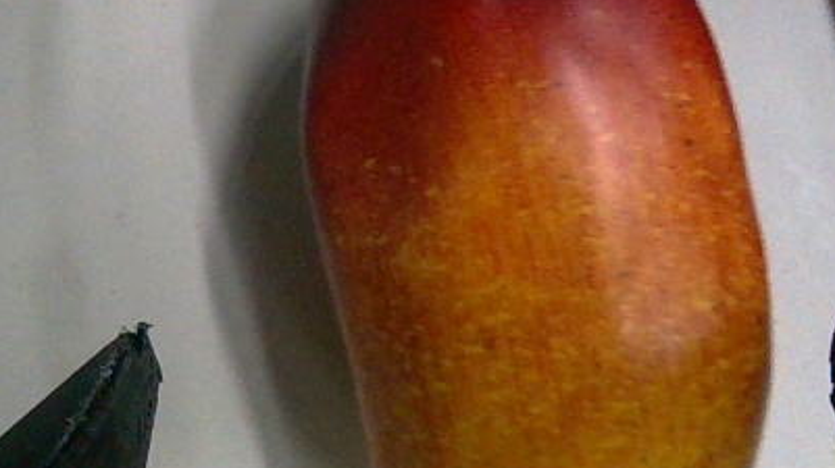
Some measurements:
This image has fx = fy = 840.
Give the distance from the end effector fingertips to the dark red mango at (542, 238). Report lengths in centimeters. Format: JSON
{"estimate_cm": 1.6}
